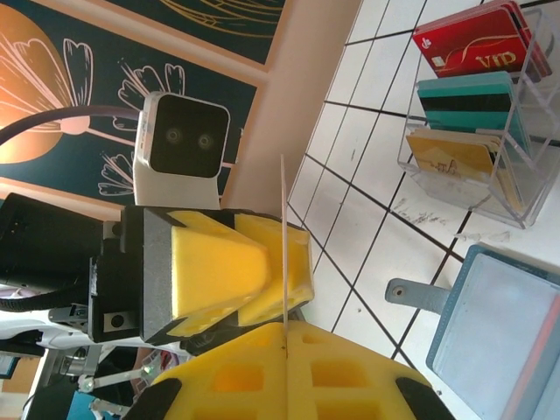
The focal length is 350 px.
(1) Compare the depth of the spot at pixel column 278, row 242 and the spot at pixel column 462, row 115. Which is farther?
(A) the spot at pixel column 462, row 115
(B) the spot at pixel column 278, row 242
Solution: (A) the spot at pixel column 462, row 115
(2) the depth at the spot at pixel column 283, row 59?
(A) 31.0 centimeters
(B) 65.2 centimeters
Solution: (B) 65.2 centimeters
(3) What's the depth to the spot at pixel column 260, row 302?
(A) 86.6 centimeters
(B) 46.9 centimeters
(C) 13.8 centimeters
(D) 25.4 centimeters
Solution: (C) 13.8 centimeters
(4) what depth is the spot at pixel column 192, row 158 at
(A) 33.0 centimeters
(B) 10.9 centimeters
(C) 19.0 centimeters
Solution: (C) 19.0 centimeters
(5) What's the camera depth reading for the spot at pixel column 374, row 225?
(A) 22.5 centimeters
(B) 39.2 centimeters
Solution: (B) 39.2 centimeters
(6) How long would a straight line from the spot at pixel column 278, row 242 to the spot at pixel column 419, row 302 be?
(A) 25.8 centimeters
(B) 18.1 centimeters
Solution: (B) 18.1 centimeters
(7) If you stretched a string from the spot at pixel column 192, row 158 straight to the spot at pixel column 260, row 302, how long would it be?
(A) 9.3 centimeters
(B) 5.7 centimeters
Solution: (A) 9.3 centimeters
(8) What's the depth to the spot at pixel column 419, row 302?
(A) 12.8 centimeters
(B) 27.1 centimeters
Solution: (B) 27.1 centimeters
